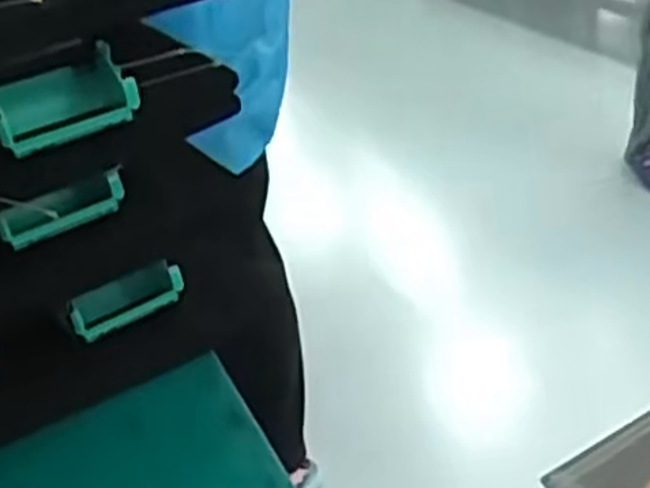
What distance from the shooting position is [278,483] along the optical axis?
45.0 centimetres

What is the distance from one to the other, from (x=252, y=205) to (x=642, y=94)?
1.43 metres

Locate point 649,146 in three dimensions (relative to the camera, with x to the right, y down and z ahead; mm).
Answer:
(876, -263, 2439)

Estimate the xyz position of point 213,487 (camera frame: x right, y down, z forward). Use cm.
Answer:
(-5.4, 11.9, 45.5)

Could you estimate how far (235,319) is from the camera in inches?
52.24

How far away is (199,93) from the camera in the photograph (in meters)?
0.51

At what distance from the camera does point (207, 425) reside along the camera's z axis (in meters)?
0.49

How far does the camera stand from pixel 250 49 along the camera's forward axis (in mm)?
1247

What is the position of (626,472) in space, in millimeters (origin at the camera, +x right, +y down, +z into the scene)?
(482, 365, 1460)

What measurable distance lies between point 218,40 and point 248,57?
4.6 cm

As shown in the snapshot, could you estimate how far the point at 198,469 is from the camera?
46.5 centimetres

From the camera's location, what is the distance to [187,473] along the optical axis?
1.520ft

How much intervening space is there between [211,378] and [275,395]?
2.913 feet

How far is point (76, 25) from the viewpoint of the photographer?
0.46m

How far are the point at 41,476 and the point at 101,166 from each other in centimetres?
16.2

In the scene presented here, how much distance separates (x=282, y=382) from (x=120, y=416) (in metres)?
0.91

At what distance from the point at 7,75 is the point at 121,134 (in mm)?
63

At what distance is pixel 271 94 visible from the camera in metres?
1.28
